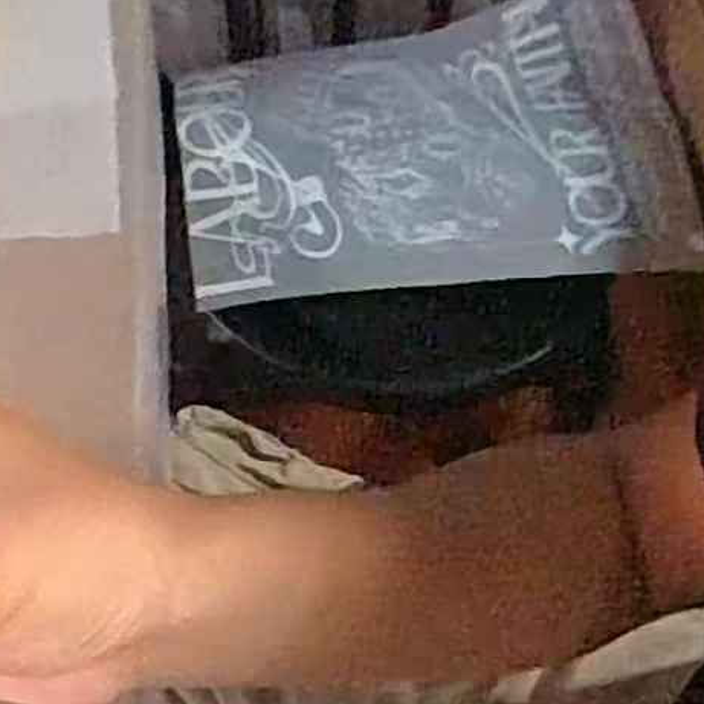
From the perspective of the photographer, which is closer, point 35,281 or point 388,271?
point 35,281

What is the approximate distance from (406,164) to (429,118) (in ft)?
0.194

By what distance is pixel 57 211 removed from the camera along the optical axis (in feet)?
1.448

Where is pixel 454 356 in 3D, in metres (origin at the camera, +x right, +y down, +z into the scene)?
(0.081, 0.004, 0.847)

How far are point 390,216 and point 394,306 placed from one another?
0.251ft

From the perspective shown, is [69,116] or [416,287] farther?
[416,287]

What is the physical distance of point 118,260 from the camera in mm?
430

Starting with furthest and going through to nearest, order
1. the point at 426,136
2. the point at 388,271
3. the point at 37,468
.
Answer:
the point at 426,136 → the point at 388,271 → the point at 37,468

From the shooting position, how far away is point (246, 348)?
32.34 inches

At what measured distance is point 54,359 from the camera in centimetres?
41.4

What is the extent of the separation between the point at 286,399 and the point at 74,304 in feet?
1.370

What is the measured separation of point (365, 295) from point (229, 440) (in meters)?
0.348

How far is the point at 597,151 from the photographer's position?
35.12 inches

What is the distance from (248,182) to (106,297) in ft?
1.486

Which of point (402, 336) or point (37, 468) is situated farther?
point (402, 336)

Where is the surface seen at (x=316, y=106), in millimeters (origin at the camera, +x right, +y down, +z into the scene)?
(-31, -209, 911)

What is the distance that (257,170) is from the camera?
2.837 ft

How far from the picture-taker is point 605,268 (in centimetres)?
84.2

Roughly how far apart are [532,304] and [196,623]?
64.0 cm

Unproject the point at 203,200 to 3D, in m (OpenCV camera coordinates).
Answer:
(-0.120, -0.122, 0.852)

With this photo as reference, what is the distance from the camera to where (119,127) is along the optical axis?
0.475 meters

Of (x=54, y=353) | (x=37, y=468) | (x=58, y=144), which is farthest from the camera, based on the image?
(x=58, y=144)

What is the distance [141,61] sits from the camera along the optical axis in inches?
19.34
